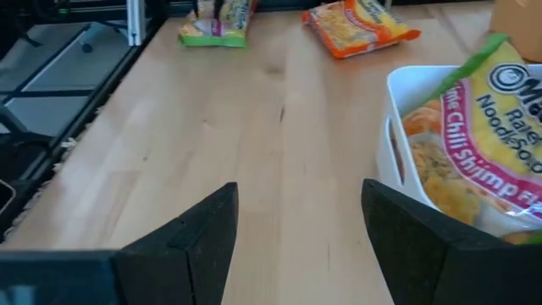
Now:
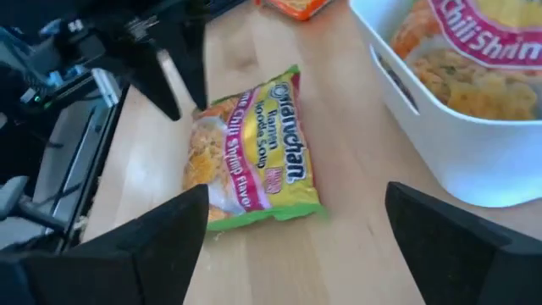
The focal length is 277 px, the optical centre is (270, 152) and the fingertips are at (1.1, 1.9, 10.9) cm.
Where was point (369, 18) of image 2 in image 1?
[395, 94]
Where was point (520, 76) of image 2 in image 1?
[476, 191]
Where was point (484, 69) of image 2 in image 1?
[457, 174]
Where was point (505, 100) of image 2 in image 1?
[460, 202]
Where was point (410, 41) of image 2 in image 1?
[416, 127]
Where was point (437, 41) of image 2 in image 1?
[435, 138]
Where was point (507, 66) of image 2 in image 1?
[471, 180]
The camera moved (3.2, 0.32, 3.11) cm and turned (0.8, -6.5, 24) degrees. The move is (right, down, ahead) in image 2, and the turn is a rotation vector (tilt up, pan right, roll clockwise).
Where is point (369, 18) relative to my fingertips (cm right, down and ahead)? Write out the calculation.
In image 1: (395, 94)
Lens distortion: small
With the camera's turn undone = (395, 94) rotated by (-0.8, 6.5, -24) degrees = (397, 40)
Shift in x = 397 - 369 = 28 px
Pixels from centre = 397 - 270 = 127 px
Depth = (focal length * move right - pixels from centre * move ahead) / shift = (277 * 3.2 - 127 * 3.11) / 28 = (886.4 - 394.97) / 28 = 491.43 / 28 = 17.6 cm
Right of the camera: about 6.4 cm
Down from the camera: about -8.5 cm
Offset = (right, down, depth) - fingertips = (6.4, -8.5, 17.6) - (1.1, 1.9, 10.9) = (5.3, -10.4, 6.7) cm
Is that point where the fingertips would close? no
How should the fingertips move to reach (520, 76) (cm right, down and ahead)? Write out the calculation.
In image 1: (476, 191)
Lens distortion: small
With the camera's turn undone = (476, 191) rotated by (-0.8, 6.5, -24) degrees = (527, 96)
Shift in y = 96 - 76 = 20 px
Pixels from centre = 96 - 152 = -56 px
Depth = (focal length * move down - pixels from centre * move ahead) / shift = (277 * 0.32 - (-56) * 3.11) / 20 = (88.64 - (-174.16)) / 20 = 262.8 / 20 = 13.1 cm
Right of the camera: about 12.0 cm
Down from the camera: about -3.6 cm
Offset = (right, down, depth) - fingertips = (12.0, -3.6, 13.1) - (1.1, 1.9, 10.9) = (10.9, -5.5, 2.2) cm
Is that point where the fingertips would close? no
